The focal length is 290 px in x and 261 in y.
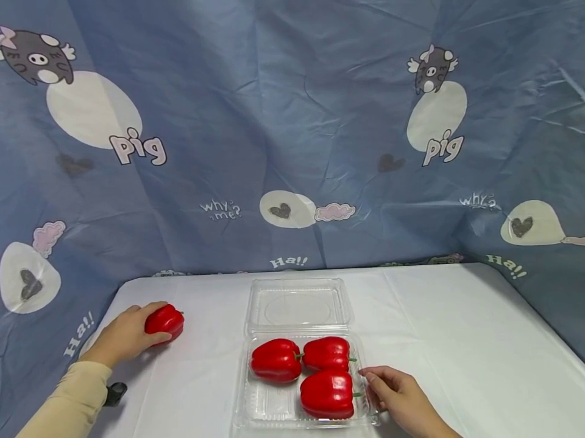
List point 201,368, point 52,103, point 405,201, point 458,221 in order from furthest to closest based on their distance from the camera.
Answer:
1. point 458,221
2. point 405,201
3. point 201,368
4. point 52,103

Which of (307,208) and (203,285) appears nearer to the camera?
(307,208)

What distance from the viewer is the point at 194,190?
590 mm

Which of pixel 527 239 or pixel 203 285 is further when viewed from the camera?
pixel 203 285

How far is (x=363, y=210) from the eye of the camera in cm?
64.7

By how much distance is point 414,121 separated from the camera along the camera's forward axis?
53.7 centimetres

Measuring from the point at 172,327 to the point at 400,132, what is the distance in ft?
2.007

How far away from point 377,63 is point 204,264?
2.033 feet

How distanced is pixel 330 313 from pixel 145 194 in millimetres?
505

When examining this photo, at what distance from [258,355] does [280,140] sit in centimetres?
43.0

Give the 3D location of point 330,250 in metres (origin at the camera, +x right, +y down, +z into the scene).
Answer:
(0.096, 0.090, 0.742)

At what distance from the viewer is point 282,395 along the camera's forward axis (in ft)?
1.724

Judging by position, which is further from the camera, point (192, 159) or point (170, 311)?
point (170, 311)

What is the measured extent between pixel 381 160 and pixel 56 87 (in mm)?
563

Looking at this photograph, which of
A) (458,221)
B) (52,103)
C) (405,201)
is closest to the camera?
(52,103)

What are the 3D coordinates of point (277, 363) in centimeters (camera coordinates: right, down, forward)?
(-2.6, 28.4, 51.3)

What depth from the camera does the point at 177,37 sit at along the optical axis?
0.379 metres

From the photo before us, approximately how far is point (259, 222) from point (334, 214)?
16.7 centimetres

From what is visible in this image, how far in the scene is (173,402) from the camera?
51.2 centimetres

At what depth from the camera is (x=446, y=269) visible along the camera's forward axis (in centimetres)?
79.8

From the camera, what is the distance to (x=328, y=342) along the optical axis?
0.550 meters

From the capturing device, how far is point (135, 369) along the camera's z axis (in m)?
0.565

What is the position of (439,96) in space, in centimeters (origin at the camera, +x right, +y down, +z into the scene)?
(26.2, -24.3, 52.5)
